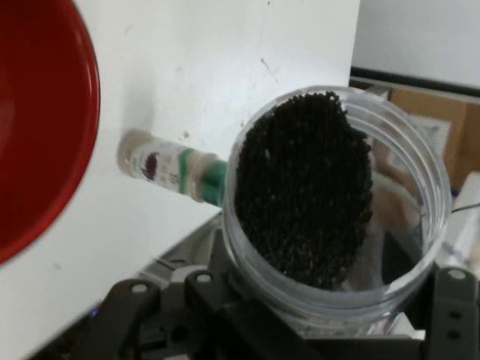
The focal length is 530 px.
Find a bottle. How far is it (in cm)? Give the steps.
Pixel: (169, 167)
Opposite edges: (166, 187), (181, 144)
Size in pixels = sqrt((181 - 166)^2 + (187 - 144)^2) = 46 px
True size: about 3.4 cm
Distance = focal length * true size / size in pixels = 530 * 3.4 / 46 = 39.2 cm
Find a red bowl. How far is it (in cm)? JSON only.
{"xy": [42, 140], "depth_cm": 30.0}
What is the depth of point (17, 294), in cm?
36.7
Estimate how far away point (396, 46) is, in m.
1.017
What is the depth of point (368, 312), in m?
0.146
